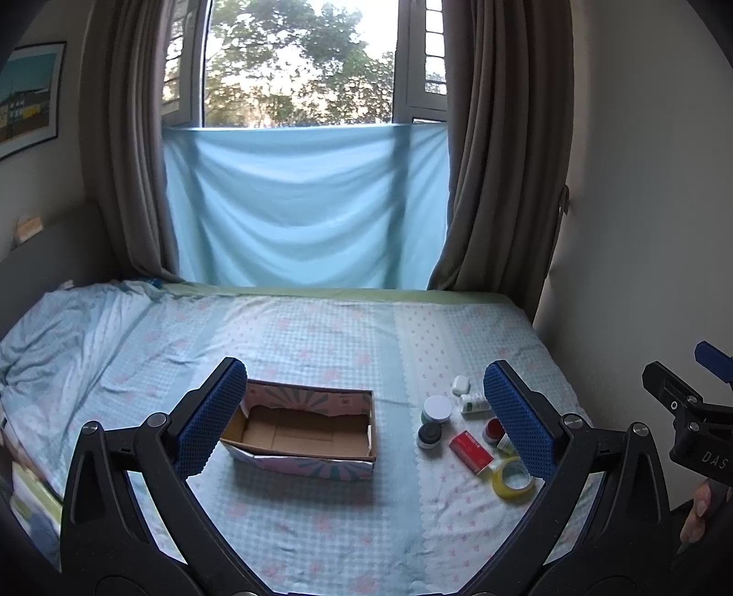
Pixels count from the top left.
[INFO] the spot at <223, 179>/the bed seen at <321, 339> farther from lens: The spot at <223, 179>
[INFO] the spot at <326, 383> or the spot at <237, 213> farther away: The spot at <237, 213>
[INFO] the spot at <318, 209> distance from viewpoint: 1.15 m
[INFO] sensor-to-spot at <477, 292> distance: 1.10 m
[INFO] estimated depth of the spot at <412, 164>: 1.06 m
[INFO] Distance (the bed seen at <321, 339>, the spot at <237, 213>): 0.71 m
[INFO] the spot at <477, 292> to the spot at <223, 179> dist: 1.18 m
[INFO] lens-to-spot at <575, 145> distance: 0.77 m
